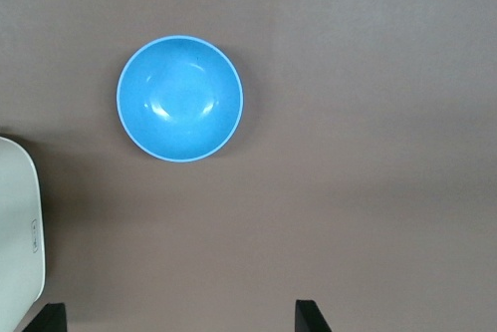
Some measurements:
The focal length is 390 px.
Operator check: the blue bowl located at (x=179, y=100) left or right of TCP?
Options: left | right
left
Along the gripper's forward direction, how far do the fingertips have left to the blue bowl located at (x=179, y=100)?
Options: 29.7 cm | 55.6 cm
29.7 cm
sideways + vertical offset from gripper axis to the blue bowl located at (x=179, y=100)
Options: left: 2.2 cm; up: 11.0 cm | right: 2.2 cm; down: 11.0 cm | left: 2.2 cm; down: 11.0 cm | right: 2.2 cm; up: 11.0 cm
left: 2.2 cm; up: 11.0 cm
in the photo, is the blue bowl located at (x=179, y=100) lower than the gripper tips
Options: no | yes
no
